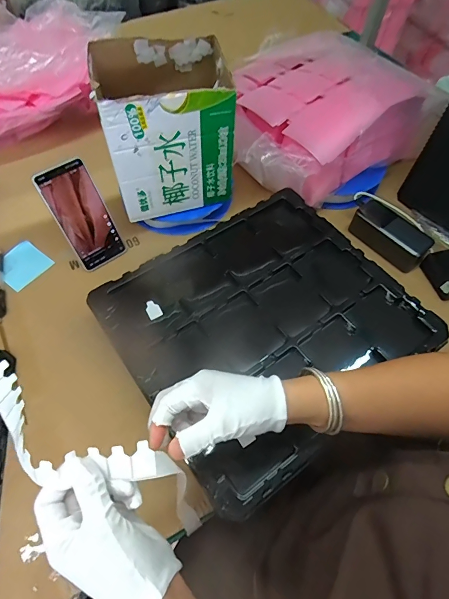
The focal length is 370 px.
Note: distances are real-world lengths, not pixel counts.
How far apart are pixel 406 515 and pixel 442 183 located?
1.939ft

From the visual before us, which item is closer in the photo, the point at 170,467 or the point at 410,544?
the point at 410,544

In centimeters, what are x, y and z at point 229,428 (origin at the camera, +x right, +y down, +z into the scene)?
(0.5, 11.3, 32.2)

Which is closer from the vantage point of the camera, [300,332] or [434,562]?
[434,562]

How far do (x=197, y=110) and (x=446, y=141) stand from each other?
42.9 centimetres

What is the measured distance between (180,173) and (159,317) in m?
0.233

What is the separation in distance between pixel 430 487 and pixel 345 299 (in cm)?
28.2

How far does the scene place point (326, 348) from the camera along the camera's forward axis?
484 millimetres

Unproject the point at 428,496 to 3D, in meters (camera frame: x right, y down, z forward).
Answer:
(0.150, 0.145, 0.270)

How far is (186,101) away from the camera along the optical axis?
47.6 cm

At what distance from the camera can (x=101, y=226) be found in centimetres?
59.3

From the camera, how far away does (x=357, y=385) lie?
364 millimetres

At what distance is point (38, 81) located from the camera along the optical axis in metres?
0.755

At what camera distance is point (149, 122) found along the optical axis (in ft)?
1.587

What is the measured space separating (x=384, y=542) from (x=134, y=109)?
0.519 metres

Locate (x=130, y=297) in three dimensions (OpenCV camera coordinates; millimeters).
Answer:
(-130, -3, 507)

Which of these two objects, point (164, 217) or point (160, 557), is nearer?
point (160, 557)

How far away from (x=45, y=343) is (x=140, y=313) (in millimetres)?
169

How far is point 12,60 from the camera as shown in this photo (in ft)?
2.399

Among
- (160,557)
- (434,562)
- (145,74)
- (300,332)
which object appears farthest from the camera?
(145,74)

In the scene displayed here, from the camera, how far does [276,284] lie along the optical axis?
526 mm

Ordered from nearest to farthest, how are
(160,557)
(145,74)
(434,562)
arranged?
(434,562) → (160,557) → (145,74)

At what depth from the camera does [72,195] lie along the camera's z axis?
0.552 m
